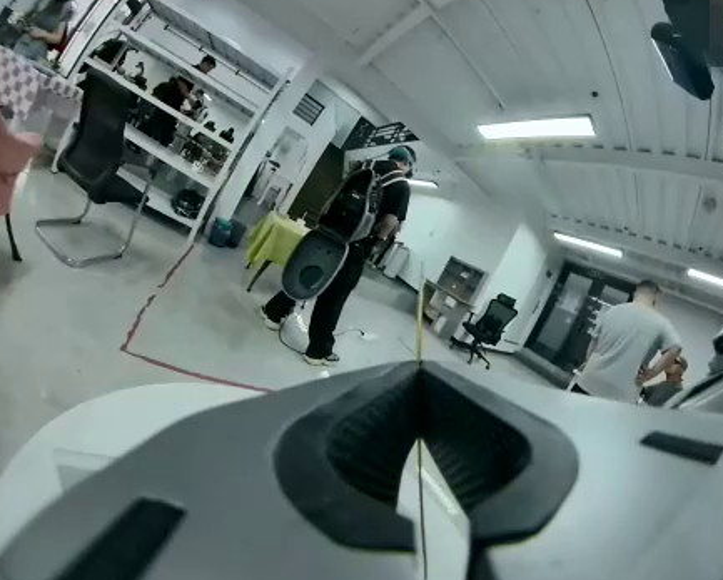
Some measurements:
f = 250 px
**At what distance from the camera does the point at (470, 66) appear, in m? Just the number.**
1.568

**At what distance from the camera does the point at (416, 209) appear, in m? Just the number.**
4.907

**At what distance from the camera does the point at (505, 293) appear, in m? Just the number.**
3.719

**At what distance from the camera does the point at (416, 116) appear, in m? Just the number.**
2.792

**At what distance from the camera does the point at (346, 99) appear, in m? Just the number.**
6.244

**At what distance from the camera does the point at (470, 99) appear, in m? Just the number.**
2.026

